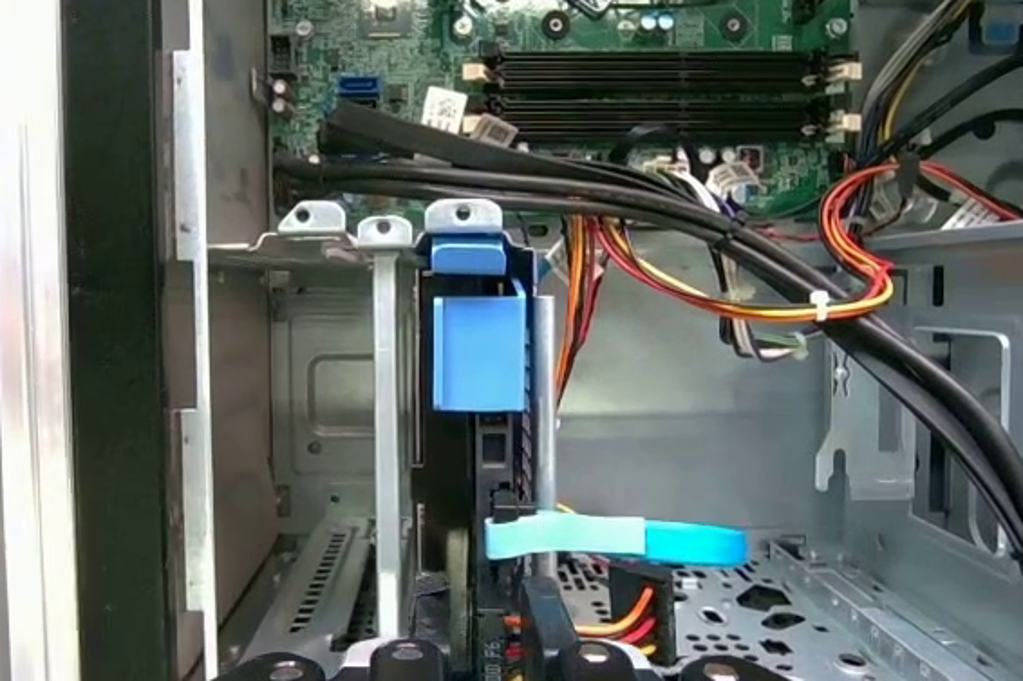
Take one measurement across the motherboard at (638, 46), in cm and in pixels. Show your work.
Real size ≈ 24.4 cm
Opposite edges: (272, 46), (850, 46)
Size in the image = 850 − 272 = 578 px
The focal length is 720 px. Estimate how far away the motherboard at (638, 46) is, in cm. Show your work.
Distance = focal length × real size ÷ size in the image = 720 × 24.4 ÷ 578 = 30.4 cm
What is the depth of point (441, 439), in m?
0.168
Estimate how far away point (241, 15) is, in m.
0.261
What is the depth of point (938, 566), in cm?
25.4
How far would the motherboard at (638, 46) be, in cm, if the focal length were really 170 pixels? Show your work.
Distance = focal length × real size ÷ size in the image = 170 × 24.4 ÷ 578 = 7.2 cm
